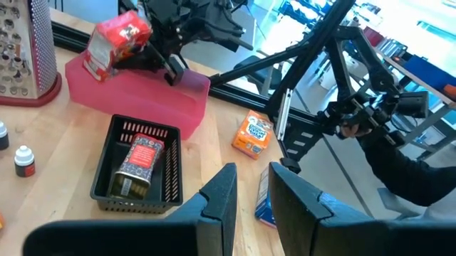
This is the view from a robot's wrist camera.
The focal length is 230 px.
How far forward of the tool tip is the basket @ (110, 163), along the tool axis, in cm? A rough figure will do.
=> 21 cm
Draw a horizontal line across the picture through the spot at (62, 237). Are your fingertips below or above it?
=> above
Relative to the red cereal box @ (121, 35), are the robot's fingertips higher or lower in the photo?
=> lower
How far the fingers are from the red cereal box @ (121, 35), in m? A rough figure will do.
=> 0.31 m
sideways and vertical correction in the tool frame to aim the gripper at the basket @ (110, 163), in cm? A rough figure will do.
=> 19 cm left, 11 cm down
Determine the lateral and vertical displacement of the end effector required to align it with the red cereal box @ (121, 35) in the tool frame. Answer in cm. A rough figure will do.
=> 16 cm left, 7 cm up
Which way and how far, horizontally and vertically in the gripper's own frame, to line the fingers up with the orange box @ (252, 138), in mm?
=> 39 mm right, 137 mm down
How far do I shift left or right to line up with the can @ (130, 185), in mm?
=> 142 mm left
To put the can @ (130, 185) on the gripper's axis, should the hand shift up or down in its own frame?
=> down
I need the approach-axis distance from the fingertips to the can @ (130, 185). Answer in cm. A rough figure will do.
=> 16 cm
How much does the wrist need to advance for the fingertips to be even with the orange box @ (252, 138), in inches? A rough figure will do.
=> 15 in
